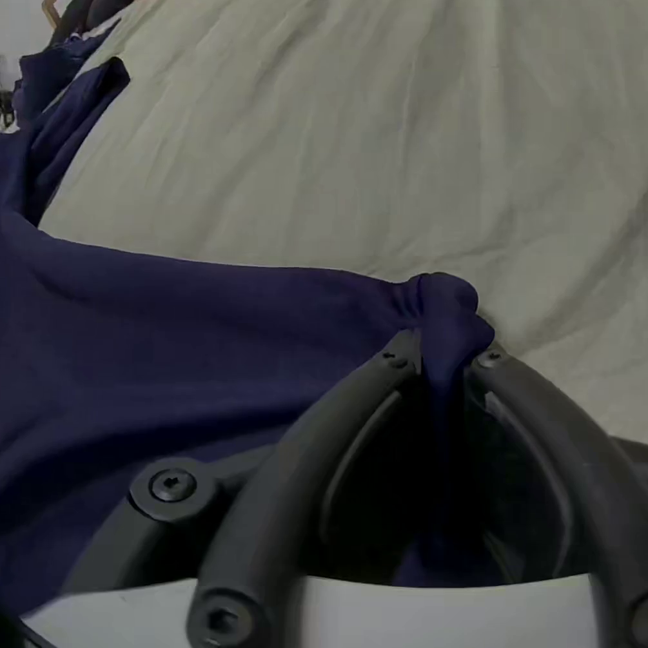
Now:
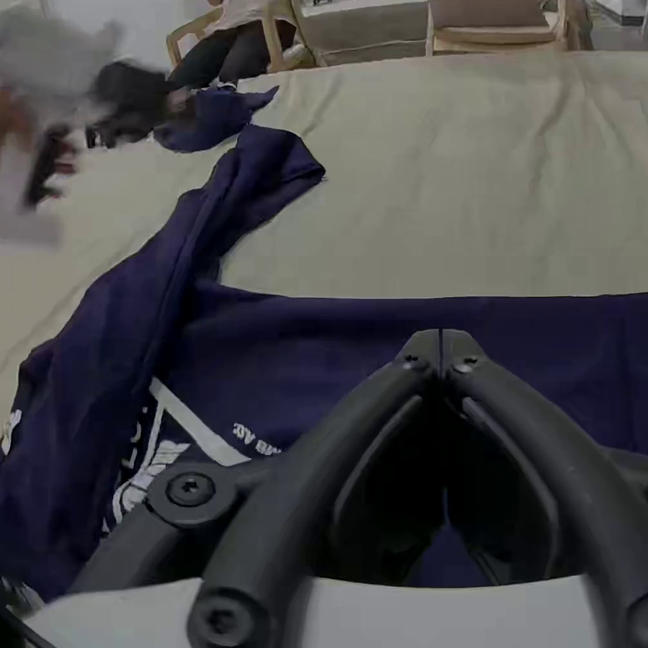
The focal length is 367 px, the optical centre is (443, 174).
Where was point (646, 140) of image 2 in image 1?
out of view
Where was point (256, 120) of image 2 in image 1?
[86, 66]
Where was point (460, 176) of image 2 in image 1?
[195, 78]
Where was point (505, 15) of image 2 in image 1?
out of view
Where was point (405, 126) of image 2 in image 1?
[188, 27]
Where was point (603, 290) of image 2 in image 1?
[285, 261]
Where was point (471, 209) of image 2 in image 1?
[179, 124]
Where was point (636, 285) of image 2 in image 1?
[355, 248]
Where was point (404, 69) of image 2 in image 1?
out of view
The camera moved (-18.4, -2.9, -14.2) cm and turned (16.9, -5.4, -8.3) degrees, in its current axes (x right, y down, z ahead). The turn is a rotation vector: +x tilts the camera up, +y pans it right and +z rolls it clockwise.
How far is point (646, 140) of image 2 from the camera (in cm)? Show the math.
Match in image 1: out of view, so can't triangulate
Depth ≈ 44.6 cm
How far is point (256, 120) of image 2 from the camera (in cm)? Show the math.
Match in image 1: (86, 66)
Lens distortion: too large to triangulate
Depth ≈ 65.5 cm
